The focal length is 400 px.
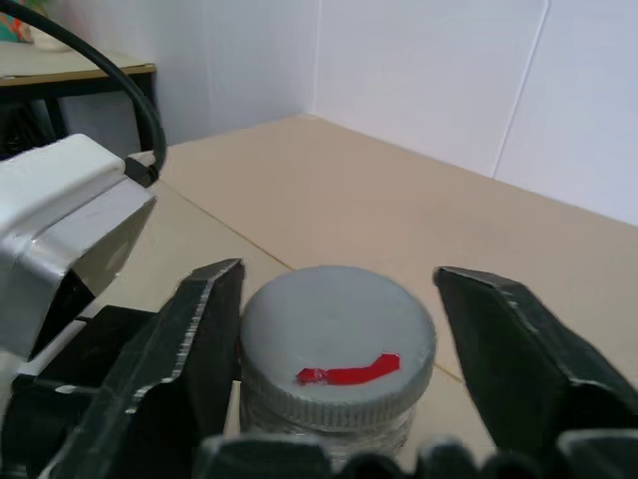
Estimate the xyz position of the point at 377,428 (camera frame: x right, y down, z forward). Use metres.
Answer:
(0.012, 0.037, 0.076)

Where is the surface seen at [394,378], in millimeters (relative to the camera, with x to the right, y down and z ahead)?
(16, 27, 76)

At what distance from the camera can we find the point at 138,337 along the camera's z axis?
2.53 inches

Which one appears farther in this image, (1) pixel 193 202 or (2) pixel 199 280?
(1) pixel 193 202

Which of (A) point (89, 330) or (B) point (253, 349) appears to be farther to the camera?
(A) point (89, 330)

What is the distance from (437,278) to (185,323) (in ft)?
0.224

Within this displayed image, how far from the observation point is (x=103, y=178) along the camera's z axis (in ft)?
0.334

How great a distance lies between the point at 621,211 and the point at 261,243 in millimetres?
463

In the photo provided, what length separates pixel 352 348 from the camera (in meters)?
0.081

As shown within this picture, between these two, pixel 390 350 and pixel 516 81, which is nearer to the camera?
pixel 390 350

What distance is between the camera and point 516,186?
578mm

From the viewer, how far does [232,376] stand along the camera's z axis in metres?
0.090

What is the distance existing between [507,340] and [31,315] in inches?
4.11

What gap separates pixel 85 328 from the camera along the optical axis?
12.3cm

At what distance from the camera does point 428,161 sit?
0.666 metres

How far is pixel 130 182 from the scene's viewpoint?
109 mm

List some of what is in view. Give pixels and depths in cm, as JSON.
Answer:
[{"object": "lid", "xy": [337, 343], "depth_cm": 8.1}]
